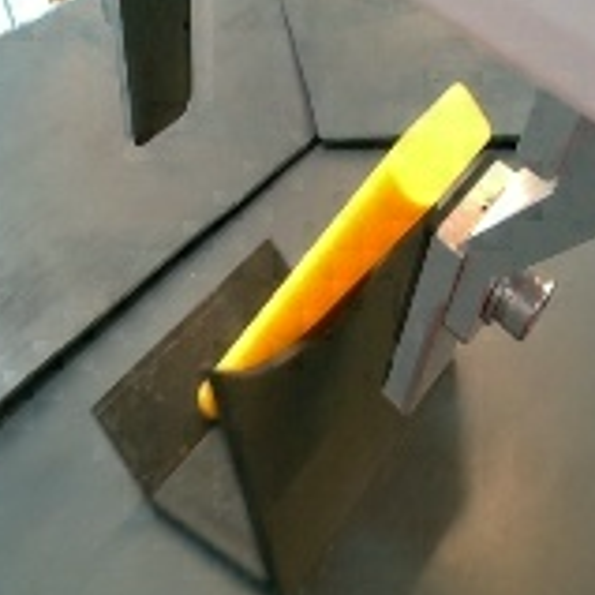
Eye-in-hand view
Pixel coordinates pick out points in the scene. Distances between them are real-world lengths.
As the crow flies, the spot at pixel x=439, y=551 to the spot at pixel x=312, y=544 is 0.042 metres.
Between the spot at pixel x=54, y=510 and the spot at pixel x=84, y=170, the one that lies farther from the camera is the spot at pixel x=84, y=170.
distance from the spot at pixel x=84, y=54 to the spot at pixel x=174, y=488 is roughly 0.326 metres
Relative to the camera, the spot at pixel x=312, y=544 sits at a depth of 0.204 metres.
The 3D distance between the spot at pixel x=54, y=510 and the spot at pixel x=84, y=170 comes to 0.218 metres.
